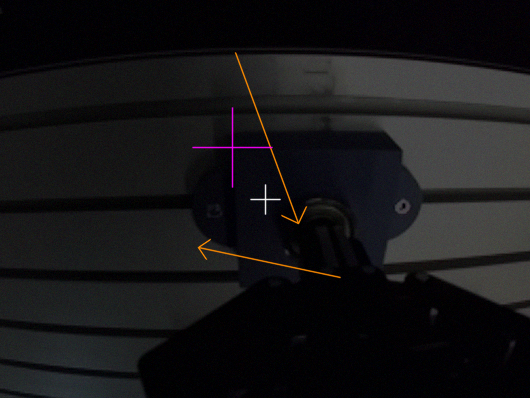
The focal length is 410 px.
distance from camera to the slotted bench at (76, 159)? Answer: 0.192 metres.
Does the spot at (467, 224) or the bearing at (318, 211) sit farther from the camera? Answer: The spot at (467, 224).
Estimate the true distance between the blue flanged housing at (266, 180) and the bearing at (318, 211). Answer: 0.027 metres.
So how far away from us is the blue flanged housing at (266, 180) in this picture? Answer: 0.177 metres.
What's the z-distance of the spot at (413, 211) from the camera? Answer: 0.204 metres.
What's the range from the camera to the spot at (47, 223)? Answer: 0.209 metres.
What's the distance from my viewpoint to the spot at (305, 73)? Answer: 0.179 metres.
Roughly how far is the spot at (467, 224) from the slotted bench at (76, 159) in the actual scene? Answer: 0.224 metres.
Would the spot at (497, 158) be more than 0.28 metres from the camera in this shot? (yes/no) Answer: No.
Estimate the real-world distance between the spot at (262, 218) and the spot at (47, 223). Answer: 0.126 metres.
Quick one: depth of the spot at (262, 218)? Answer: 0.185 metres.
